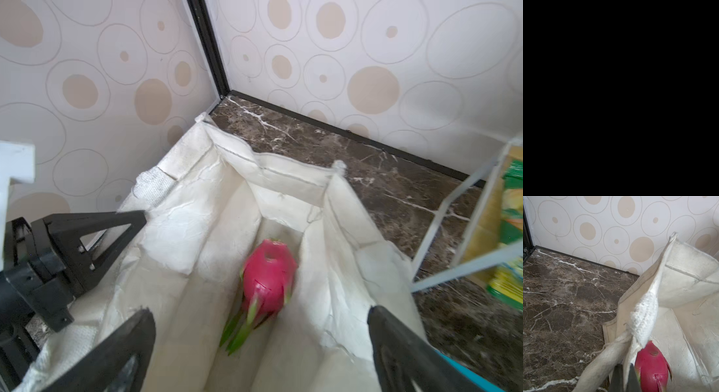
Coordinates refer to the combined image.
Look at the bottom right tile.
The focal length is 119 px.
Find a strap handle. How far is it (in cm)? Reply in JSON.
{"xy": [602, 369], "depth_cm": 7.8}
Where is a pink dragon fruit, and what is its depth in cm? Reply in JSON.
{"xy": [653, 371], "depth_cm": 24.7}
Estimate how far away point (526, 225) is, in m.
0.410
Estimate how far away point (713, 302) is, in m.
0.215
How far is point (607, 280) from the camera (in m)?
0.470
